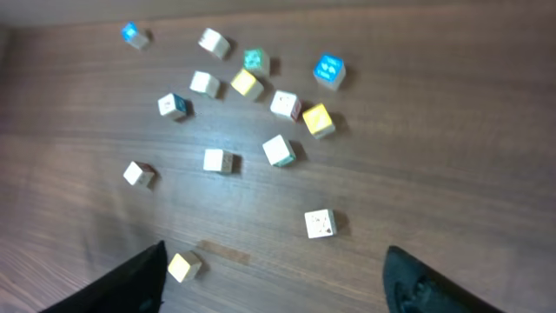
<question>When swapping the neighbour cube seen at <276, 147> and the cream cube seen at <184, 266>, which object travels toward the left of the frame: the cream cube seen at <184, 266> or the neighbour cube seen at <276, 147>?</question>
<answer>the neighbour cube</answer>
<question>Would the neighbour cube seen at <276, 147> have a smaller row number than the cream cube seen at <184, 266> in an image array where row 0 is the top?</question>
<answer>yes</answer>
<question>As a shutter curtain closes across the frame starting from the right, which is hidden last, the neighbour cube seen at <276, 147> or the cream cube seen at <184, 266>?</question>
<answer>the cream cube</answer>
